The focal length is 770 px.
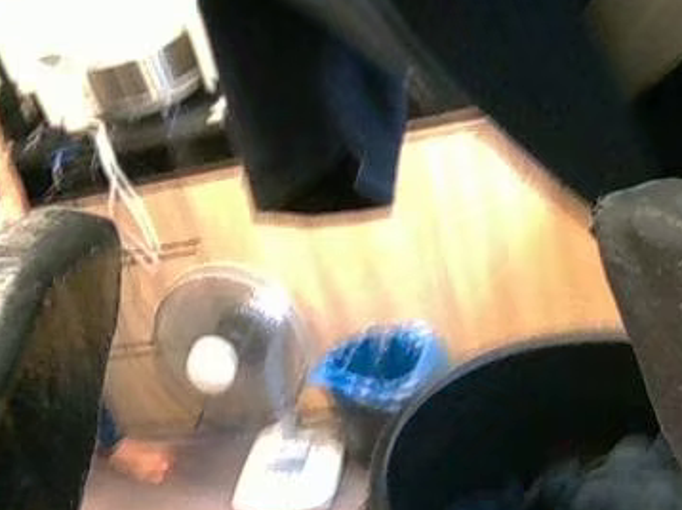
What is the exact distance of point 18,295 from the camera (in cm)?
6.9

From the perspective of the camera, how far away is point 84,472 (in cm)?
8.0

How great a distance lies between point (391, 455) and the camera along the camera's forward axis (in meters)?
0.47

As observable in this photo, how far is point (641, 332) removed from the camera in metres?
0.09

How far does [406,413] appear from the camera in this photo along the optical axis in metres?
0.50

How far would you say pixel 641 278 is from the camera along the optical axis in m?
0.09

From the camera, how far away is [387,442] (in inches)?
19.03

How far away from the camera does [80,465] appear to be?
0.252 feet
